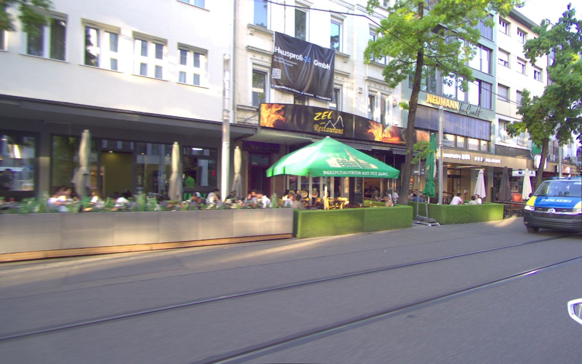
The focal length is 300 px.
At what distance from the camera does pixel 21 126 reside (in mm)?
10089

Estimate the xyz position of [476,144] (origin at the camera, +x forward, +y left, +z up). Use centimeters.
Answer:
(2467, -1513, 313)

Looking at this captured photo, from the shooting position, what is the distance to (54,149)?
11.7 m

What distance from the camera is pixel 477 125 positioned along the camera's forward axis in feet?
80.2

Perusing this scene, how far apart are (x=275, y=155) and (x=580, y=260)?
11.6 meters

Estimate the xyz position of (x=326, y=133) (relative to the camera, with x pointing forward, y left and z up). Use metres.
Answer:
(13.90, -1.54, 2.28)

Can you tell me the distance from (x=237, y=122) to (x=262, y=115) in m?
1.23

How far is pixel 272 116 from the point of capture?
1237 cm

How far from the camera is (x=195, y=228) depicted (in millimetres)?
7762

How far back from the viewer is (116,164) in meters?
16.7

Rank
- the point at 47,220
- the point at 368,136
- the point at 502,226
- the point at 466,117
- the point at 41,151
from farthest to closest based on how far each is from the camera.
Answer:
the point at 466,117 → the point at 368,136 → the point at 502,226 → the point at 41,151 → the point at 47,220

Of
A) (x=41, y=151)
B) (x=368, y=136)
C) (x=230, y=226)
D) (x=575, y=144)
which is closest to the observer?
(x=230, y=226)

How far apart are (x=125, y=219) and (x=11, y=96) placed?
16.4 ft

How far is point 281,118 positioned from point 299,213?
190 inches

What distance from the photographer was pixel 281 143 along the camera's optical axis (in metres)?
15.3

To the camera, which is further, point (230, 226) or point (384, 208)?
point (384, 208)

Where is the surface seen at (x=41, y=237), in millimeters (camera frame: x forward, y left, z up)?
(6221, 5259, -1063)

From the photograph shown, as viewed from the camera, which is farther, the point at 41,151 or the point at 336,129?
the point at 336,129

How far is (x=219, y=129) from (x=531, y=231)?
39.2 ft

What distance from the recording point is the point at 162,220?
291 inches

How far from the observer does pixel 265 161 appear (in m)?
16.0

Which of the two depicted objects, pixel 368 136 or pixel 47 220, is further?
pixel 368 136

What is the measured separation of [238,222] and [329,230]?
10.5ft
